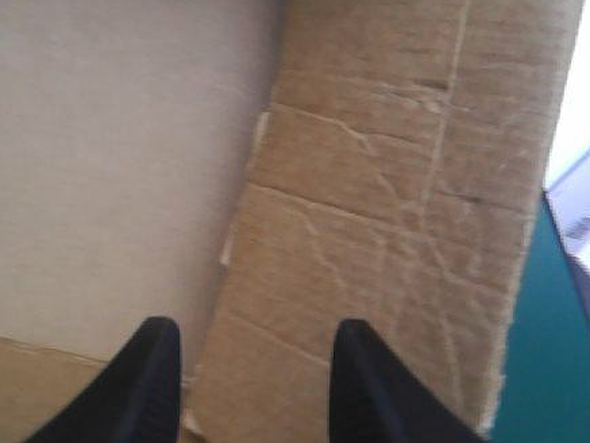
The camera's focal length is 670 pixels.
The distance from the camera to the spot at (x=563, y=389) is 35 cm.
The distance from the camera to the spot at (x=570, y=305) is 35 cm.
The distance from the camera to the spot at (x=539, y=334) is 35 cm.
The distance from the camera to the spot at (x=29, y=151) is 26 cm.
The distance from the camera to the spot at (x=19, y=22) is 26 cm.
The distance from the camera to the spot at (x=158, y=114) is 27 cm.
